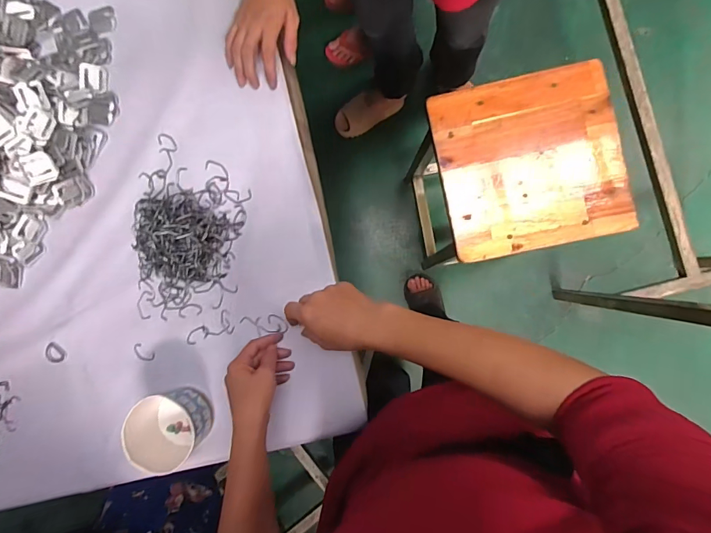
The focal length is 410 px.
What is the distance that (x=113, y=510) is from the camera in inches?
25.92

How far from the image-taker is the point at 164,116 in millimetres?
580

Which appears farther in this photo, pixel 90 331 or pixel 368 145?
pixel 368 145

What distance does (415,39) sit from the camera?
1.223 meters

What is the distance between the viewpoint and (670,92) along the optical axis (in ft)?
4.351

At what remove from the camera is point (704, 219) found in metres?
1.359

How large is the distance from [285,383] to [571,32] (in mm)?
1429

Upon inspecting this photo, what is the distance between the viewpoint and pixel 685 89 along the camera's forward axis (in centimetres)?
132.1

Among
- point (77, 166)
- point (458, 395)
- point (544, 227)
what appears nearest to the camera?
point (458, 395)

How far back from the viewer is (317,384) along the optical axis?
55.6 cm

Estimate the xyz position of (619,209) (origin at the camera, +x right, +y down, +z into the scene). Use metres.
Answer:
(0.448, -0.096, 0.689)

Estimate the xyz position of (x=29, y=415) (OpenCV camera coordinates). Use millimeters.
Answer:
(-474, 217, 590)

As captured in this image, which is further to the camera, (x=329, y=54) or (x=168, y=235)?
(x=329, y=54)

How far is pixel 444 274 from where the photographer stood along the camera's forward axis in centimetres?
133.8

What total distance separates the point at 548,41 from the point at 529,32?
0.224ft

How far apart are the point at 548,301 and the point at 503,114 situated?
0.838 m

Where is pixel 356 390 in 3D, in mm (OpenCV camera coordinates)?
(2, 168, 548)

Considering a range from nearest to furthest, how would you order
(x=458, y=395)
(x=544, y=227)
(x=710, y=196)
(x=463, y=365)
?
(x=463, y=365) < (x=458, y=395) < (x=544, y=227) < (x=710, y=196)

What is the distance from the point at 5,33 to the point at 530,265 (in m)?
1.379

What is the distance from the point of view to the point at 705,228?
4.471 feet

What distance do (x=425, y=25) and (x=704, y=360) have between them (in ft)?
4.513

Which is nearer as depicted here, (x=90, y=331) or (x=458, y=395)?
(x=458, y=395)

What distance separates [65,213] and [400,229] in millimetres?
982
